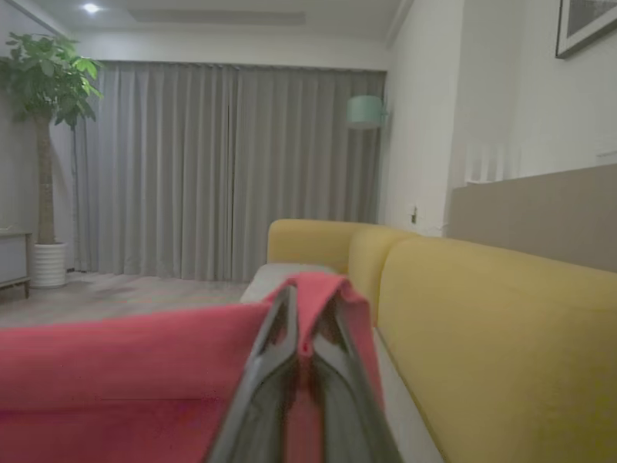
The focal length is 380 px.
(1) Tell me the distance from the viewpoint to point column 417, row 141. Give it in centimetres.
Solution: 242.0 centimetres.
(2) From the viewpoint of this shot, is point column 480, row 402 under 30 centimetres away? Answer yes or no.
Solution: no
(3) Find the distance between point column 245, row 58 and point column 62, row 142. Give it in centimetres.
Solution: That's roughly 192.2 centimetres.
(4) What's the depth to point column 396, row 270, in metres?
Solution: Around 1.344 metres.
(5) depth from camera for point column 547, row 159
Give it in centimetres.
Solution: Roughly 151.4 centimetres from the viewpoint.
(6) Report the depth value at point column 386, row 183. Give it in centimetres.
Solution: Roughly 330.9 centimetres from the viewpoint.
